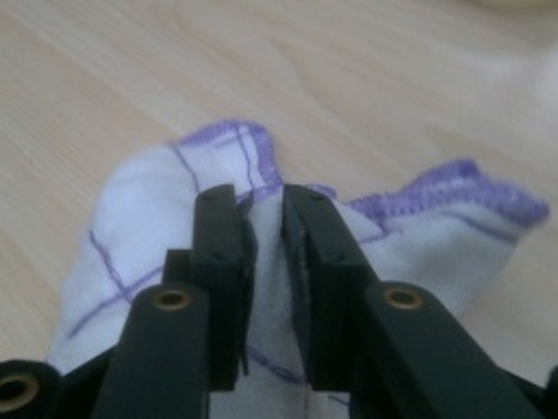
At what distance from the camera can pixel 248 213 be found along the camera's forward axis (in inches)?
4.05

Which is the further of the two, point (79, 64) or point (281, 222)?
point (79, 64)

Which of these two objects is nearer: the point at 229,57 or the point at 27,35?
the point at 229,57

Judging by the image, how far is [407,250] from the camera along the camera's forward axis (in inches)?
5.14

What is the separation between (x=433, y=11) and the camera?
0.226m

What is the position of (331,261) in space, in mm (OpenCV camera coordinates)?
(8, 8, 78)

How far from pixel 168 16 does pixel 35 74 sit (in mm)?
76

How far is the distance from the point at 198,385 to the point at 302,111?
161 millimetres

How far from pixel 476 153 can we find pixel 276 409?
13.0cm

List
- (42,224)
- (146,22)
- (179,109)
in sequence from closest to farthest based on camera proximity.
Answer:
(42,224) → (179,109) → (146,22)

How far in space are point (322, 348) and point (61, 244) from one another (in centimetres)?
13.5

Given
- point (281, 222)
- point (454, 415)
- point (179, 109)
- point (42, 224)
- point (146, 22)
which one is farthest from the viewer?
point (146, 22)

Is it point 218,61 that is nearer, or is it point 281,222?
point 281,222

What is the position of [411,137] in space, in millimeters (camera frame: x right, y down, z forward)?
(51, -28, 192)

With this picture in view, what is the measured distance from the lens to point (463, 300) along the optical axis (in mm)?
146

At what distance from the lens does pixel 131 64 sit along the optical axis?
224mm

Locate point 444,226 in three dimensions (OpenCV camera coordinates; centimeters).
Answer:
(4.4, 0.5, 13.5)

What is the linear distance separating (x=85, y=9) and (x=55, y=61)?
0.134ft

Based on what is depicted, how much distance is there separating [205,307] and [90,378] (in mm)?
18

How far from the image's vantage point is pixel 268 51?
0.221m

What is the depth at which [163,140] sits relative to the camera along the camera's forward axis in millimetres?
199

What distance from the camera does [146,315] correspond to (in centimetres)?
6.5

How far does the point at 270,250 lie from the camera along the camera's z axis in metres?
0.098
